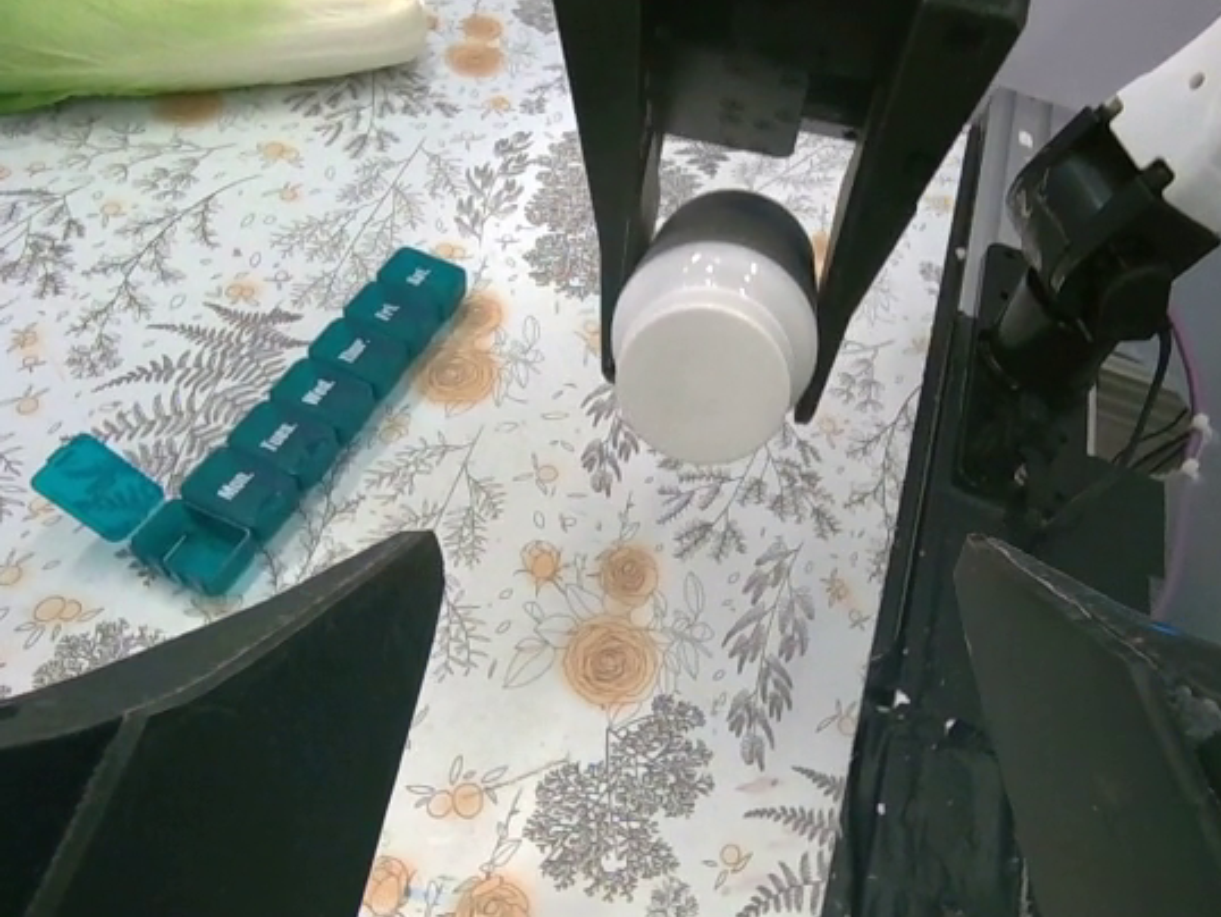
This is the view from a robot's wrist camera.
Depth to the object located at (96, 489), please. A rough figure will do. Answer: 342 mm
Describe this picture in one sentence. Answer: A black gripper holds a white-capped container above a floral-patterned surface, with a teal weekly pill organizer and part of a leafy vegetable nearby.
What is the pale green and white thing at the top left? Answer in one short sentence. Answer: It is a leafy vegetable that looks like a cabbage.
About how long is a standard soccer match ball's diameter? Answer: About 22 cm
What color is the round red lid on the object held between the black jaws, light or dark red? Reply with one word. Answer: White
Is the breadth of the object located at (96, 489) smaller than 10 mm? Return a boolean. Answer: false
